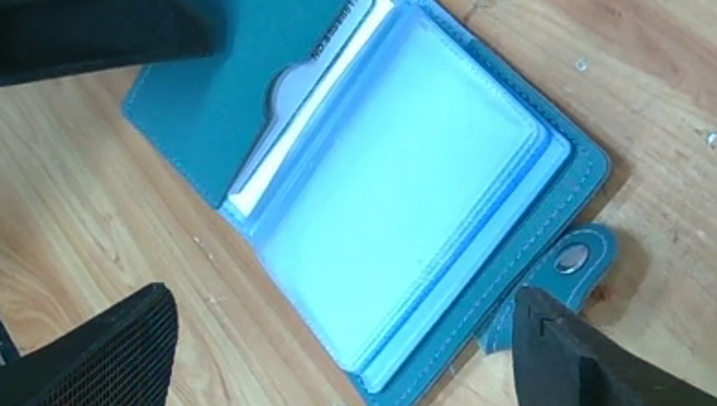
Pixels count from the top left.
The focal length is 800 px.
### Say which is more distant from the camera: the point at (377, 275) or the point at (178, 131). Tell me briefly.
The point at (178, 131) is more distant.

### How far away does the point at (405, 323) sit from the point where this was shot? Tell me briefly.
I'd say 22.9 centimetres.

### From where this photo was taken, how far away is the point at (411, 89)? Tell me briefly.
The point at (411, 89) sits about 23.3 centimetres away.

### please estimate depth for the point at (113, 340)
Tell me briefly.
About 11.3 centimetres.

